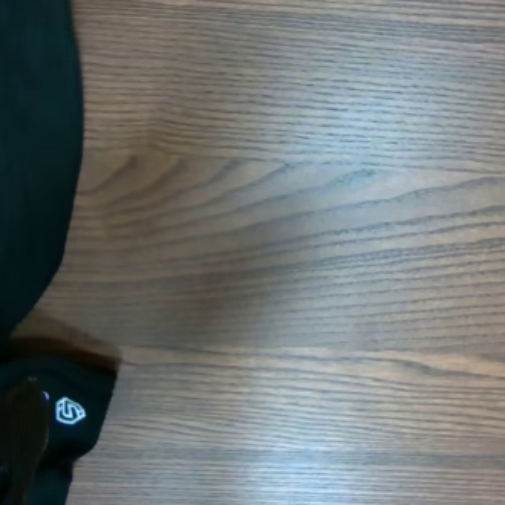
The approach-axis offset between the TCP and the small white logo at pixel (72, 413) is 15.7cm.
To line the gripper up with the small white logo at pixel (72, 413), it should move 13.4cm left and 16.8cm down.
